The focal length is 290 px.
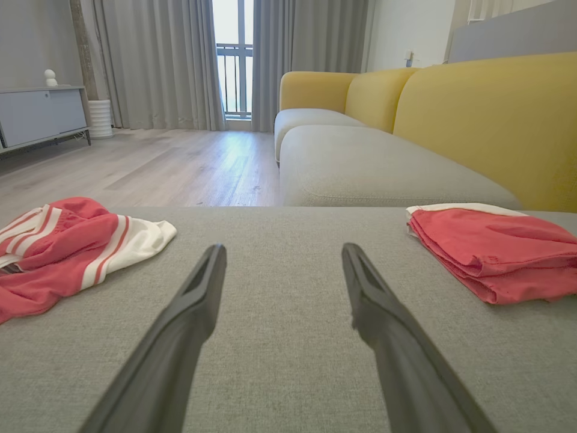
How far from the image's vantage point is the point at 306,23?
3.34 meters

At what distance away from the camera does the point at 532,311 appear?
0.26 m

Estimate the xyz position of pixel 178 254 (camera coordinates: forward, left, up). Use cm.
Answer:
(32.2, 12.2, -4.3)

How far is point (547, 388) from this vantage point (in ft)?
0.63

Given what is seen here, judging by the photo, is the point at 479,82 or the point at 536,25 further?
the point at 536,25

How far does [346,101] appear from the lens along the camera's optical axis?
273.9cm

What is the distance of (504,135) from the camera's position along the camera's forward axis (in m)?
0.83

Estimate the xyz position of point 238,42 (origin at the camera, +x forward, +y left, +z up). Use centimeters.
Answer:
(352.0, 58.8, 205.5)

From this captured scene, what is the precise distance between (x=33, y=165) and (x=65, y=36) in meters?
1.57

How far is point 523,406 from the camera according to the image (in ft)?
0.60

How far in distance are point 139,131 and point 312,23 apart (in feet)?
7.66

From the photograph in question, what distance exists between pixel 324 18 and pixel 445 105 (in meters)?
2.81

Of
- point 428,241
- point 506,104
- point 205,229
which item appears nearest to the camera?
point 428,241

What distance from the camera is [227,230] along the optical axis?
1.257 feet

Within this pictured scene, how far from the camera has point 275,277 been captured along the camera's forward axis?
11.33 inches

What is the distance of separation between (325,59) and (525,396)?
12.608 feet

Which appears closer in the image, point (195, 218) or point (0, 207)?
point (195, 218)

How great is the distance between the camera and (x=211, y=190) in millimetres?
1679

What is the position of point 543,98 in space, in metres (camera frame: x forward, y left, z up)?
(0.718, -0.626, 0.291)

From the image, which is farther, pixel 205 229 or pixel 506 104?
pixel 506 104

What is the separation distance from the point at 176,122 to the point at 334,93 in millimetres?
2058

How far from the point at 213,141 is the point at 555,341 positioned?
3080 mm

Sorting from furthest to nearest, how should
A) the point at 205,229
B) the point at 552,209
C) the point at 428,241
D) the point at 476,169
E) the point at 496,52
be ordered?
the point at 496,52
the point at 476,169
the point at 552,209
the point at 205,229
the point at 428,241
